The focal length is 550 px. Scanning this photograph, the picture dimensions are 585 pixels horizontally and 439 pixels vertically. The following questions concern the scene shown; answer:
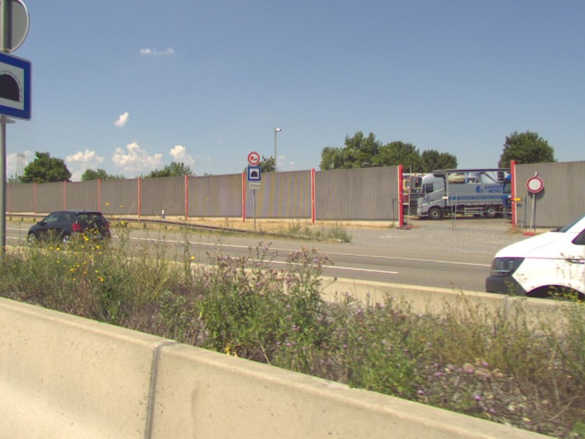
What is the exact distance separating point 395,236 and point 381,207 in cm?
510

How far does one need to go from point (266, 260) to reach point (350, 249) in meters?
5.56

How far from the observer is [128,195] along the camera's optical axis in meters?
46.7

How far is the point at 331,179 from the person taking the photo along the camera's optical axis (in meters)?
34.4

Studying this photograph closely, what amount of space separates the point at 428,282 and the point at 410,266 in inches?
147

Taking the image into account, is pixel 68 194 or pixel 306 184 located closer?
pixel 306 184

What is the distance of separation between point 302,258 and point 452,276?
5.31 m

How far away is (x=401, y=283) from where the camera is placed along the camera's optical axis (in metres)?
11.7

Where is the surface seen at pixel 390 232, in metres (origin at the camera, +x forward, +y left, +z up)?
(29.13, -5.07, -0.67)

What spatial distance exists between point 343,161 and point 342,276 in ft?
119

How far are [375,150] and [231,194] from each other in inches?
609

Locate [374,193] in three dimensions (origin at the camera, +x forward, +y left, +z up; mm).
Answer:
(32617, -4804, 1474)

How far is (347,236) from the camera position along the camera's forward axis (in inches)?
984

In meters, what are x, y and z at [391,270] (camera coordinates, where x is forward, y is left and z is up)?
(14.21, -2.49, -1.25)

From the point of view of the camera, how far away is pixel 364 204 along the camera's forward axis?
109 ft

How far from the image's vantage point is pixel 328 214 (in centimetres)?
3448

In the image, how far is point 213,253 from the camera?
61.5ft

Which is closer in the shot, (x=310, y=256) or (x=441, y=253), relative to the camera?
(x=310, y=256)

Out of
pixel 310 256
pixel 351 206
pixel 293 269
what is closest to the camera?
pixel 293 269

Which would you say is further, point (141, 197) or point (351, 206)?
point (141, 197)

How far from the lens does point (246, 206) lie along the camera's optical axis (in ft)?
127

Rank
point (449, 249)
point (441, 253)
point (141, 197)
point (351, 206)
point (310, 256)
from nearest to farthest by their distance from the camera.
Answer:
point (310, 256)
point (441, 253)
point (449, 249)
point (351, 206)
point (141, 197)

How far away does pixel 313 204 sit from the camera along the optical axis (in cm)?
3532
